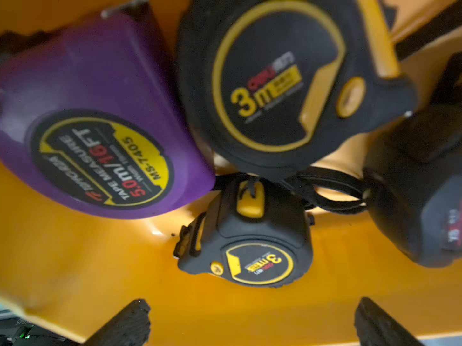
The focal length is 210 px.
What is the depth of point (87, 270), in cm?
10.6
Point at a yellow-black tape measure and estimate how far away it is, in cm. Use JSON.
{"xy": [292, 80], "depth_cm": 6.0}
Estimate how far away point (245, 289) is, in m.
0.138
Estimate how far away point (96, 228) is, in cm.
11.3
